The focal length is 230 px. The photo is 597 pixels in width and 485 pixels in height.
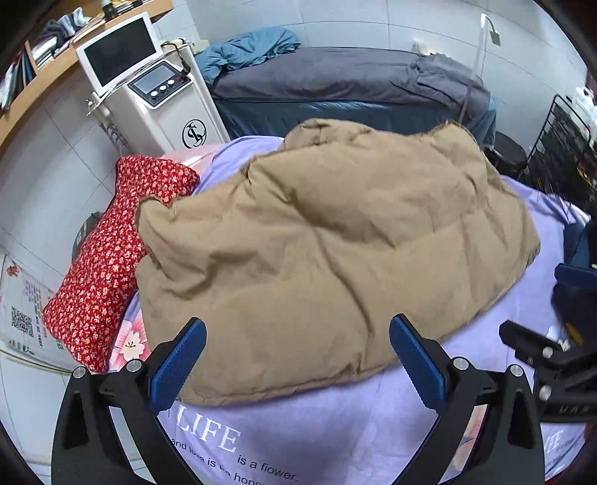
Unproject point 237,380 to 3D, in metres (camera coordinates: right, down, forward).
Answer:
(-0.060, 0.126, 0.194)

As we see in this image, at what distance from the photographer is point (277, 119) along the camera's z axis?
103.3cm

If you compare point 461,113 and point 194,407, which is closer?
point 194,407

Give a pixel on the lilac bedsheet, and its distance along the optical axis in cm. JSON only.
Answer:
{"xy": [336, 428], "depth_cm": 22.3}

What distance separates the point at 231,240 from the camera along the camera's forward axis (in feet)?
0.726

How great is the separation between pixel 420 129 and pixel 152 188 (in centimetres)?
88.8

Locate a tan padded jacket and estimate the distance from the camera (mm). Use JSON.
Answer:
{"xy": [328, 246], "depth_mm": 236}

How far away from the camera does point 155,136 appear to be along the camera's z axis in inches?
25.30

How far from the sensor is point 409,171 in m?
0.228

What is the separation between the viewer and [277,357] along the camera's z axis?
0.660 feet

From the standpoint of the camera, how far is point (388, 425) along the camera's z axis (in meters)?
0.213

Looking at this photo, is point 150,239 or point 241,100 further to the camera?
point 241,100

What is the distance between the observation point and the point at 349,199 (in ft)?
0.734

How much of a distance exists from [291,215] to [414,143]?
0.182 m

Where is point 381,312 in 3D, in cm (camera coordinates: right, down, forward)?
(7.8, 5.7, 20.1)

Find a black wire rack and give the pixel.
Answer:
(563, 149)

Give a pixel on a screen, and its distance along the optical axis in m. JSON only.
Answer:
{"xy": [152, 80], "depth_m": 0.544}

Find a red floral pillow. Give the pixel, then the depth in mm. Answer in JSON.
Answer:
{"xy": [108, 261], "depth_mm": 312}

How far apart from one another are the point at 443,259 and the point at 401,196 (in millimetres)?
81

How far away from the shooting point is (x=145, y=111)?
55.7 cm

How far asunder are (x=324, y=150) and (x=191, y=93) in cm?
82.8

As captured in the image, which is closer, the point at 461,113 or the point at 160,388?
the point at 160,388
